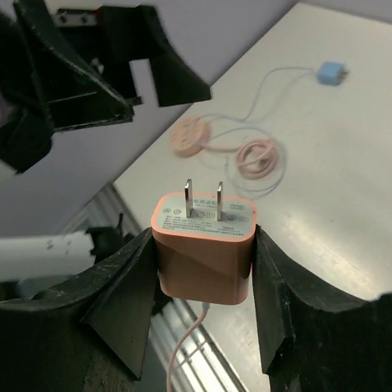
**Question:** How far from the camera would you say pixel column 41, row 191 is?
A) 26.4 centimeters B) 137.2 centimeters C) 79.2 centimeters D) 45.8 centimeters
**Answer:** C

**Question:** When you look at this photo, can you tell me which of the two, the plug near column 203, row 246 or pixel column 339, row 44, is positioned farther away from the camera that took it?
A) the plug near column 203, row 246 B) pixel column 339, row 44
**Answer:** B

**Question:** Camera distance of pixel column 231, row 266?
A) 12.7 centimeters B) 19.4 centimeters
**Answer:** A

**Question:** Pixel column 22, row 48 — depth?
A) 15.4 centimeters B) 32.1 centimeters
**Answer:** B

